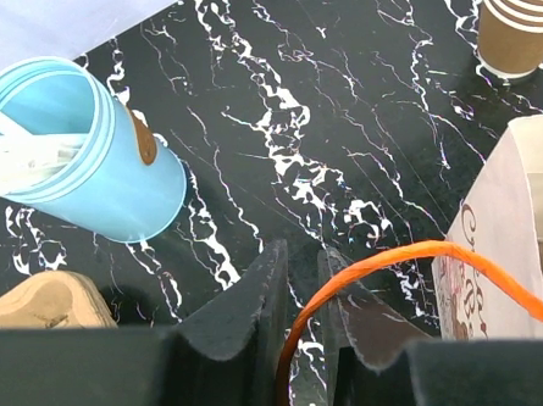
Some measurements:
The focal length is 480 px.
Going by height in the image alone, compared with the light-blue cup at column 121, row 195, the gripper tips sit lower.
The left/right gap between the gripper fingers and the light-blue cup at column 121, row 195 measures 149 millimeters to the left.
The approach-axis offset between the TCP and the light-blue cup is 161 millimeters.
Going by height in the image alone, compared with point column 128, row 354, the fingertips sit higher.
